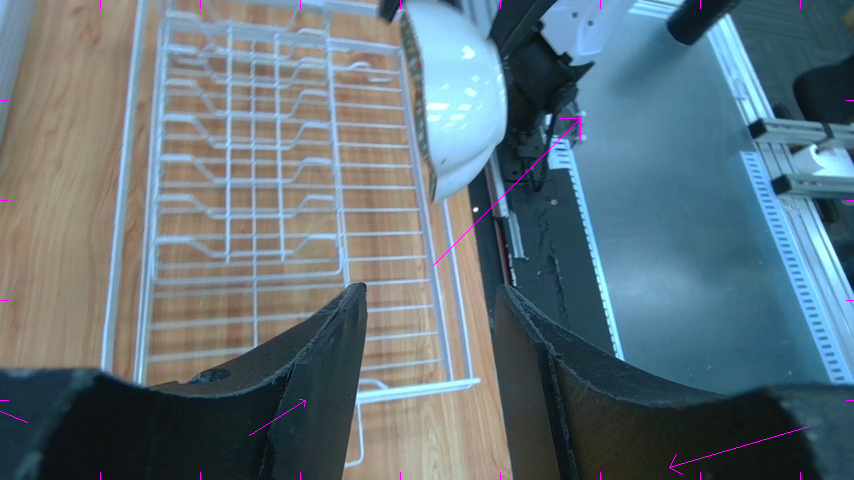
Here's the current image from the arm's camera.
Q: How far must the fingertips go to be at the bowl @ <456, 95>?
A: 0.088 metres.
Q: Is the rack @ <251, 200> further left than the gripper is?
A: Yes.
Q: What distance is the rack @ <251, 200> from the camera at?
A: 0.463 metres.
